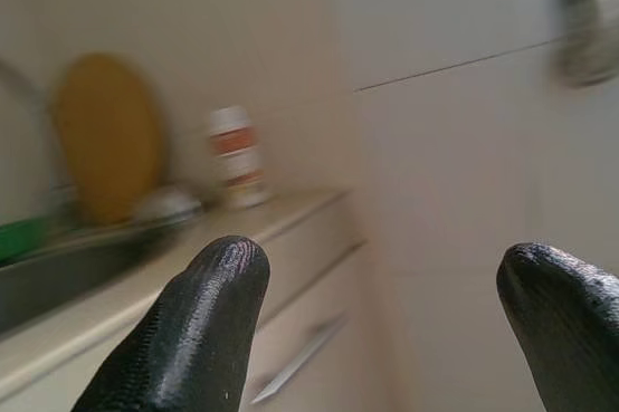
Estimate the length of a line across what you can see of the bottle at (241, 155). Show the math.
Physical span: about 5.6 cm
Edge pixels: (219, 161), (258, 152)
Span in the image = sqrt((258 - 219)^2 + (161 - 152)^2) = 40 px
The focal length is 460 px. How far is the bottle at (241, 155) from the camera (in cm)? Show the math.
Distance from the camera = focal length * physical span / span in the image = 460 * 5.6 / 40 = 64.4 cm
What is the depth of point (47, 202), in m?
0.84
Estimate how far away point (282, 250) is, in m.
0.50
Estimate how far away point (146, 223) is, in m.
0.69
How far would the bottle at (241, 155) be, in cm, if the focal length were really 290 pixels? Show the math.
Distance from the camera = focal length * physical span / span in the image = 290 * 5.6 / 40 = 40.6 cm
